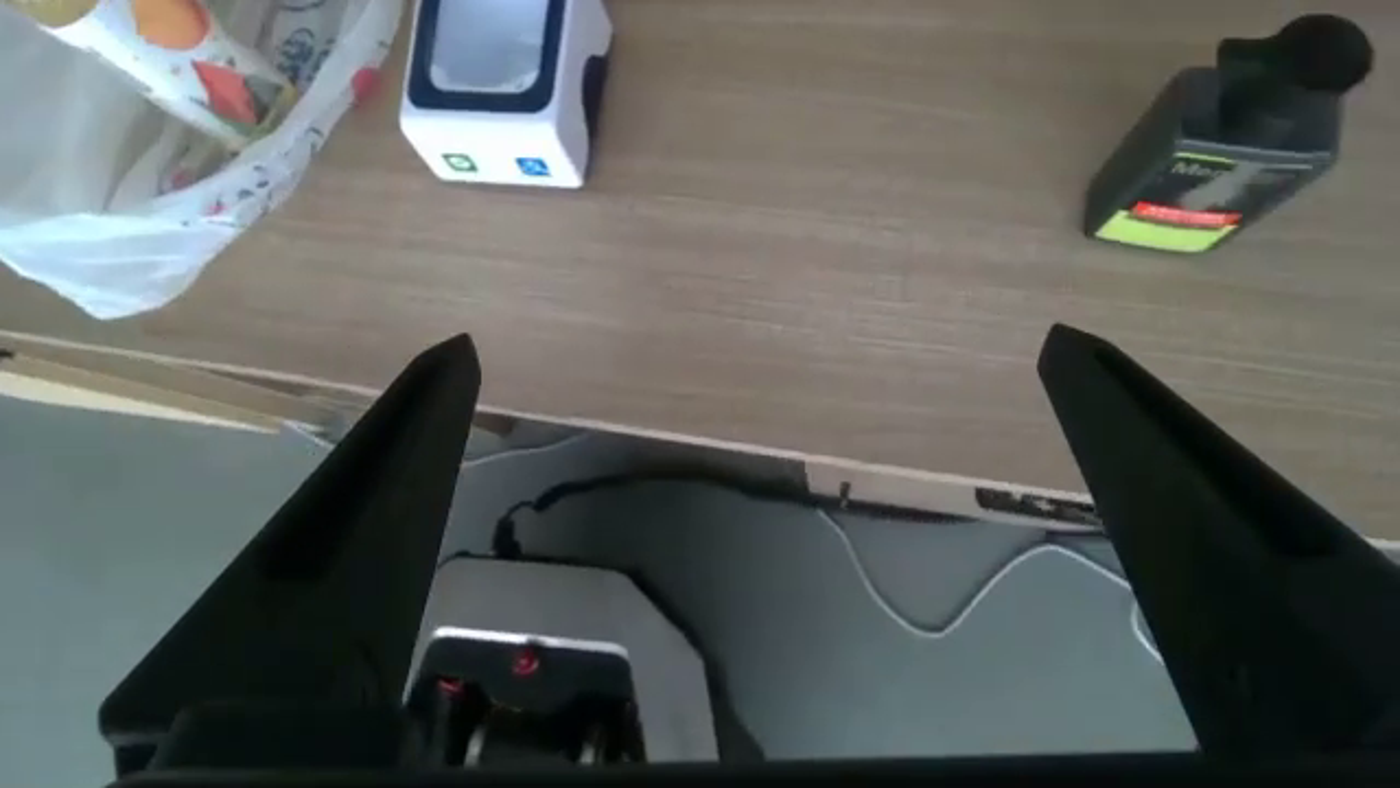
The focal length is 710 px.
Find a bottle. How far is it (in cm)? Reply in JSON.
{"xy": [1232, 141], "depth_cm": 27.7}
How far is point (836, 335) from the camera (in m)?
0.387
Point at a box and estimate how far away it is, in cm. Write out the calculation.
Pixel: (508, 55)
Opposite edges: (406, 84), (601, 95)
Size in pixels = √((601 − 406)² + (95 − 84)²) = 195 px
Physical size ≈ 10.8 cm
Distance = focal length × physical size / size in pixels = 710 × 10.8 / 195 = 39.3 cm
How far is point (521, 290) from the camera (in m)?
0.420
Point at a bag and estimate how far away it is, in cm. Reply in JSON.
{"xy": [119, 154], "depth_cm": 46.1}
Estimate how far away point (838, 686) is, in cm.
105.2
